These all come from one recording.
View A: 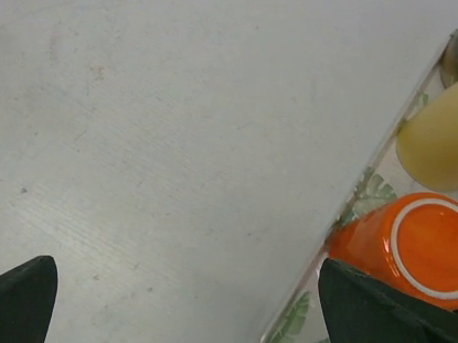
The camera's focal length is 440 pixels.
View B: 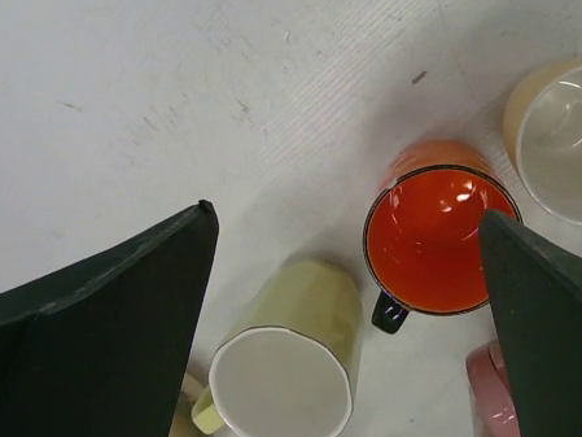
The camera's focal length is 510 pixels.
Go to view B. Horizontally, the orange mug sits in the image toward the right.
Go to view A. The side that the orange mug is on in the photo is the right.
